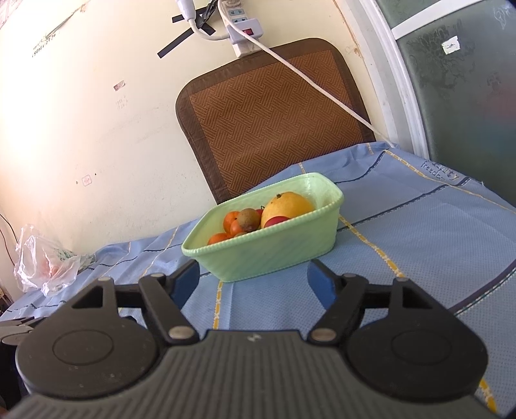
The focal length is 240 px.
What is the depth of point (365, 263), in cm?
18.7
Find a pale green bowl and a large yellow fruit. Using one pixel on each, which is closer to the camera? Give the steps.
Pale green bowl: at (268, 255), depth ≈ 22.0 cm
Large yellow fruit: at (290, 205), depth ≈ 24.3 cm
Depths: 22.0 < 24.3
Answer: pale green bowl
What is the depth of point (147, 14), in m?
0.40
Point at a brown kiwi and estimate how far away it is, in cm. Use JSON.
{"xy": [248, 219], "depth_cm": 26.6}
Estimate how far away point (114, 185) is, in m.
0.53
